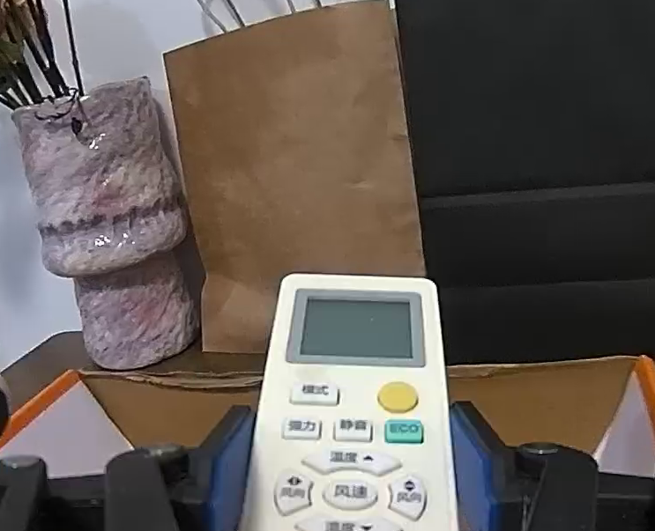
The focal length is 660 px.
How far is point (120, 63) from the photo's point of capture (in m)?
0.576

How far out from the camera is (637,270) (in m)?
0.384

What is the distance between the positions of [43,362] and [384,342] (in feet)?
1.752

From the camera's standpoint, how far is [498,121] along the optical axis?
1.276 ft

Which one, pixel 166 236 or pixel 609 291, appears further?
pixel 166 236

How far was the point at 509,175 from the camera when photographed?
396 millimetres

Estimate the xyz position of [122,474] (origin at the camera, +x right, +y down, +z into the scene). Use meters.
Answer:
(-0.030, 0.030, 0.087)

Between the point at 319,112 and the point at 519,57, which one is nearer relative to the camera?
the point at 519,57

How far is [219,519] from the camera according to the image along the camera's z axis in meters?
0.095

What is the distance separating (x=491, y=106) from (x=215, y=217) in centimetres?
25.2

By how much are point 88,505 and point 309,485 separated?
0.046 metres

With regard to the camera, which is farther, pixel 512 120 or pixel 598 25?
pixel 512 120

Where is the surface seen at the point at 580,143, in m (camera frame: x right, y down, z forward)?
(0.154, -0.075, 0.375)

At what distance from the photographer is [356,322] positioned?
0.538 feet

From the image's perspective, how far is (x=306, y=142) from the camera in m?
0.477

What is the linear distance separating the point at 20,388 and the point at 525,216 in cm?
45.4

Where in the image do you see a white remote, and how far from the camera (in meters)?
(351, 439), 0.131 meters

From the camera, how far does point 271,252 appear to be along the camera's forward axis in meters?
0.514
